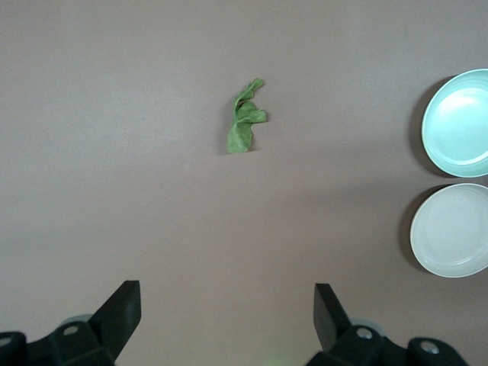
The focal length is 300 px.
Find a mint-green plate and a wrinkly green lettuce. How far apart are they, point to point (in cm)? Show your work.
Mint-green plate: pixel (454, 125), depth: about 56.1 cm
Wrinkly green lettuce: pixel (248, 114), depth: about 54.1 cm
Difference across the image: about 39.6 cm
Depth difference = 56.1 - 54.1 = 2.0 cm
Distance = sqrt(difference across the image^2 + depth difference^2) = sqrt(39.6^2 + 2.0^2) = 39.7 cm
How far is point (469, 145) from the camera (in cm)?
56.8
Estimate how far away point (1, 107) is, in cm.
56.7
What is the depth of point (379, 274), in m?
0.626
